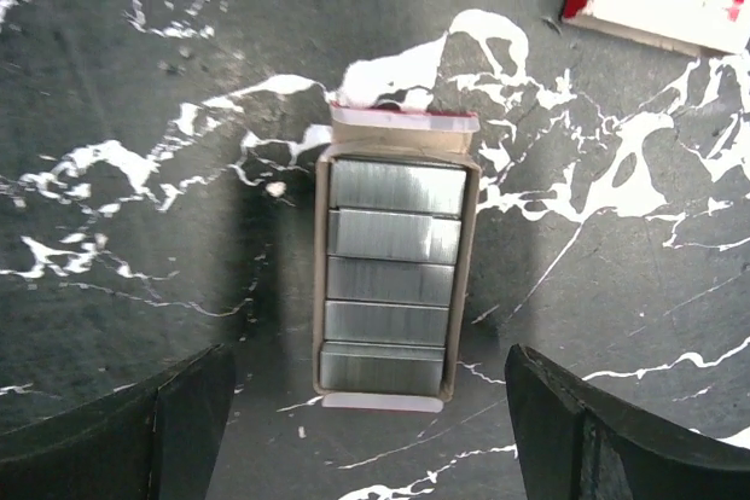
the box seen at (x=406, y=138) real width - 1.6 in
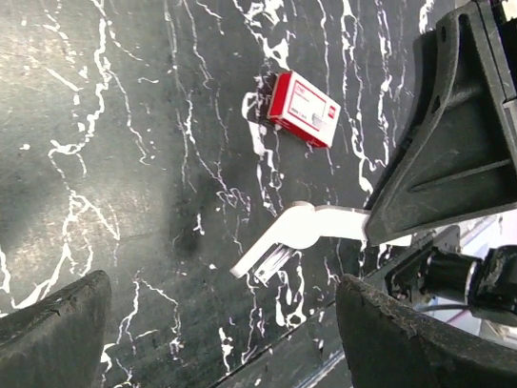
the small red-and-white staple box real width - 1.6 in
